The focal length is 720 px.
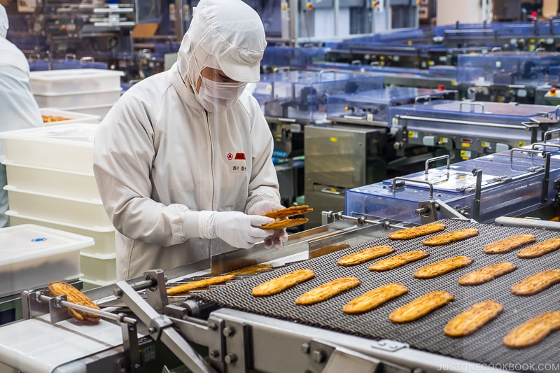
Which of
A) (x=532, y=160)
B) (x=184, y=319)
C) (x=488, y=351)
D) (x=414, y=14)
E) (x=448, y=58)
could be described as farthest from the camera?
(x=414, y=14)

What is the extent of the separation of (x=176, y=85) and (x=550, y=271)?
1.29 m

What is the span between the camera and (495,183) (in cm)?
286

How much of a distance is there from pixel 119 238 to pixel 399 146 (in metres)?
3.20

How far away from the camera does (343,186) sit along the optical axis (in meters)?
5.46

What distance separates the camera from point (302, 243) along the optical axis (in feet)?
7.42

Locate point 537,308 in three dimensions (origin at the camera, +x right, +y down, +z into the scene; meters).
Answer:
(0.55, 0.26, 1.52)

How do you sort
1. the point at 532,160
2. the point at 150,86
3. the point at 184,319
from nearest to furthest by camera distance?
the point at 184,319
the point at 150,86
the point at 532,160

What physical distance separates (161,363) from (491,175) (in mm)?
1805

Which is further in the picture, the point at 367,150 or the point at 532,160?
the point at 367,150

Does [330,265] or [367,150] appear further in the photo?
[367,150]

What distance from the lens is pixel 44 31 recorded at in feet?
19.9

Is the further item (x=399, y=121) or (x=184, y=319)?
(x=399, y=121)

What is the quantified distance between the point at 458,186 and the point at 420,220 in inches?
16.5

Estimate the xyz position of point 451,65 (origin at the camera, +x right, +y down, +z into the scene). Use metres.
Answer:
(1.87, -1.32, 7.77)

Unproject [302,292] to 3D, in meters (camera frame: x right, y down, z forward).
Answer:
(0.05, 0.24, 1.63)

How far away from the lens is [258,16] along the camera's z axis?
2.28 meters

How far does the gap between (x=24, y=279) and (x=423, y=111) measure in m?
3.34

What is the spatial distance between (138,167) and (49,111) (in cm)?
267

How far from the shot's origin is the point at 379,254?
191 centimetres

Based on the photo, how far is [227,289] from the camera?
5.46 ft

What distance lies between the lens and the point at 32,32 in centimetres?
592

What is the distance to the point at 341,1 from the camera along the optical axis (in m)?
9.41
